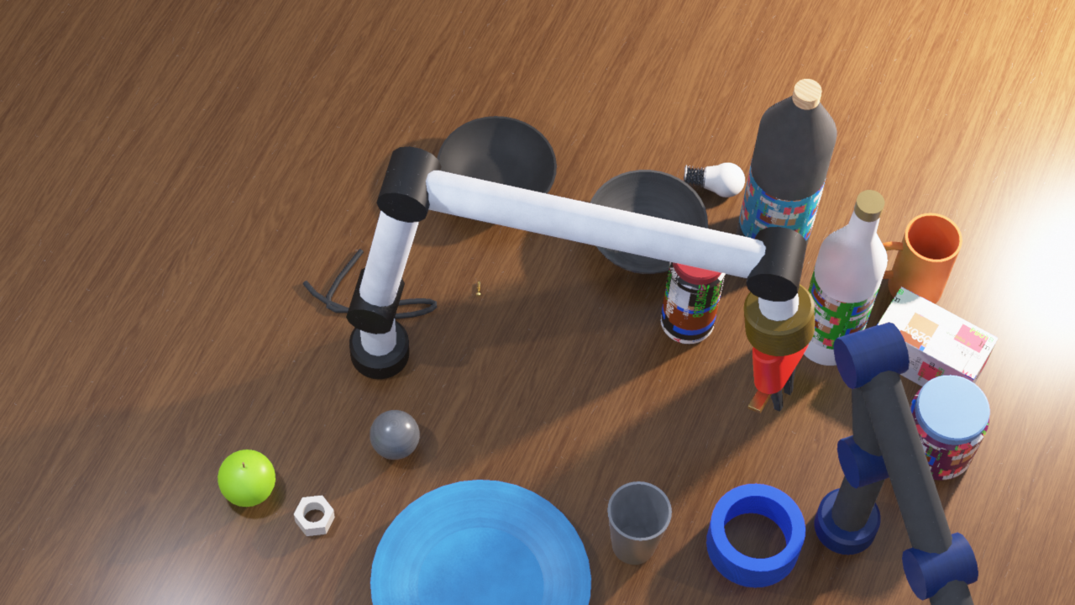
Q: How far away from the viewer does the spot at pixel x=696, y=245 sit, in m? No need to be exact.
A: Around 2.1 meters
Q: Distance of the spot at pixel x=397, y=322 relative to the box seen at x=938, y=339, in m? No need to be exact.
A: Around 0.6 meters
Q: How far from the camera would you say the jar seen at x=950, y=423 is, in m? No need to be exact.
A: Around 2.3 meters
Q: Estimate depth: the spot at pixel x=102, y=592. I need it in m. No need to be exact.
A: Around 2.2 meters
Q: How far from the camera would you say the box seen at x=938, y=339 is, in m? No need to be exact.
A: Around 2.4 meters
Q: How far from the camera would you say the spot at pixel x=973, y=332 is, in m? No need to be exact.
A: Around 2.4 meters
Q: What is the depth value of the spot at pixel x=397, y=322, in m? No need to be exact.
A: Around 2.4 meters
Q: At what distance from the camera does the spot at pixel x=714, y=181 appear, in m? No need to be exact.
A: Around 2.5 meters
